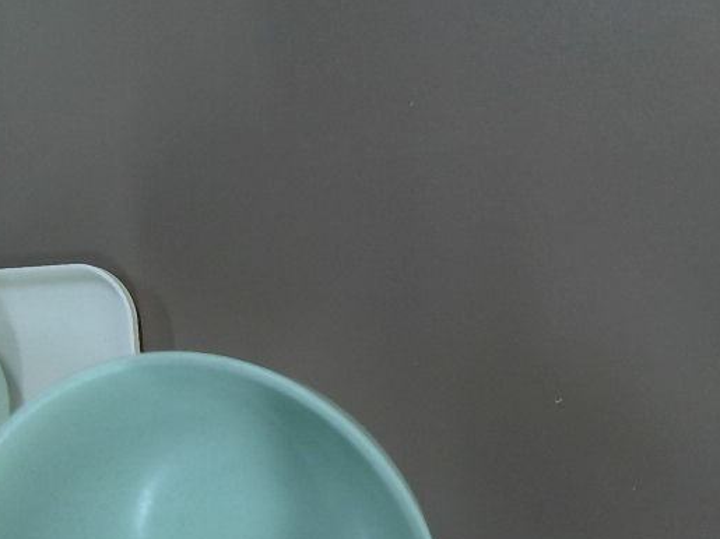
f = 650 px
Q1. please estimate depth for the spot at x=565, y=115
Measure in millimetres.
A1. I'd say 320 millimetres.

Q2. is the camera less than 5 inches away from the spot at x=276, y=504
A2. nope

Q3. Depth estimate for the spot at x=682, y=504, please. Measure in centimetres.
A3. Close to 31.1 centimetres.

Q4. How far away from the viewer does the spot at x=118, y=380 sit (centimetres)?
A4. 19.6 centimetres.

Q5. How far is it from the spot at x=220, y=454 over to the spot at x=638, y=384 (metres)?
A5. 0.213 metres

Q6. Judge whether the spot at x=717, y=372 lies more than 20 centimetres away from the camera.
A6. yep

